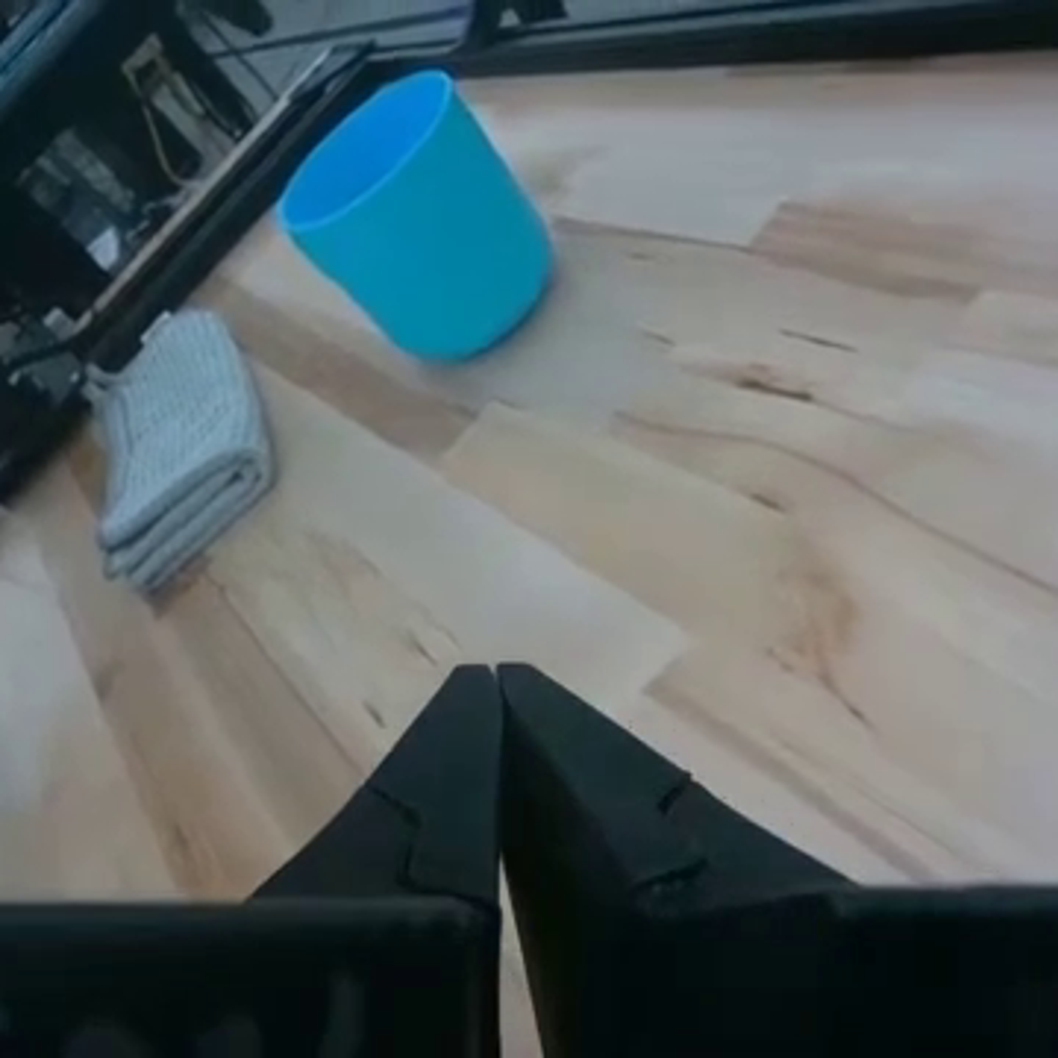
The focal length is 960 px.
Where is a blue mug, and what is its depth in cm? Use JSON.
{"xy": [409, 218], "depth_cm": 35.5}
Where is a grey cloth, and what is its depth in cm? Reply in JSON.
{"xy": [180, 409], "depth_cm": 52.0}
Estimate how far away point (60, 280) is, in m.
1.017
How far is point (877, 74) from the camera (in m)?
0.357
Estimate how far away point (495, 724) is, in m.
0.087
